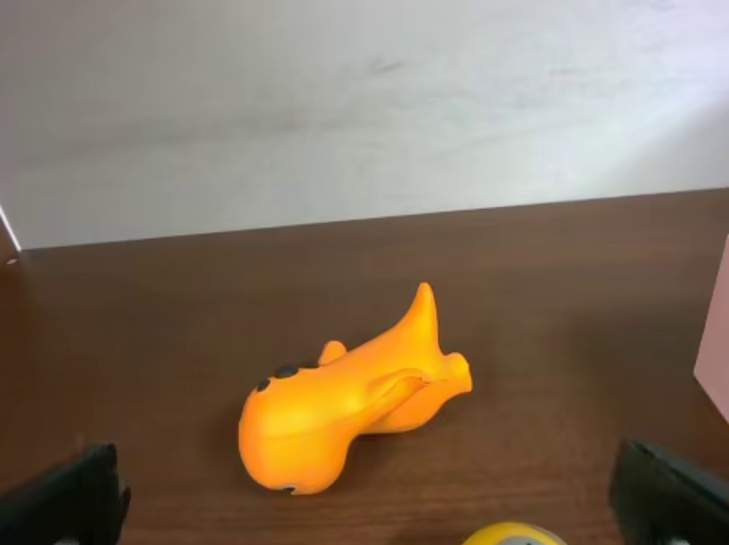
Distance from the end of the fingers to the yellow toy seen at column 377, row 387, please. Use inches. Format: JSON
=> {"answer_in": 7.4}
